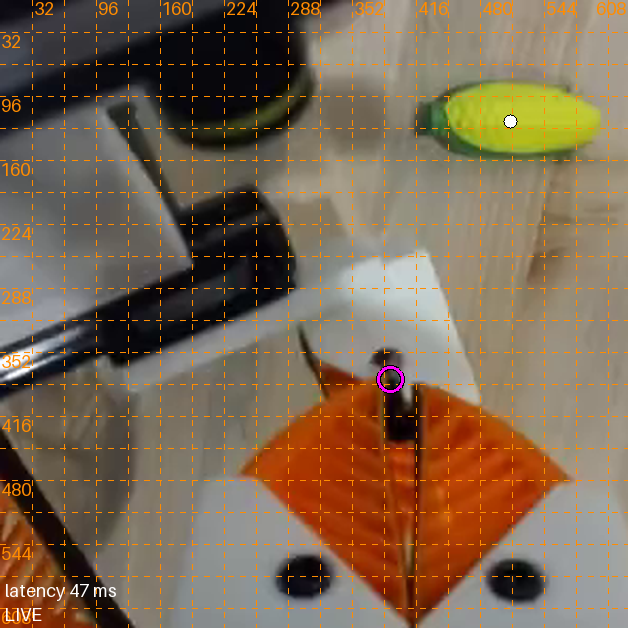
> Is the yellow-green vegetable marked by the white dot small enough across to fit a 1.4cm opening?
No.
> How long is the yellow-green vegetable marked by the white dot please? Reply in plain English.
Best guess, 9cm.
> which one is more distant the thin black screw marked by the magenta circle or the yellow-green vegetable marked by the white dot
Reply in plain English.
The yellow-green vegetable, it's more distant.
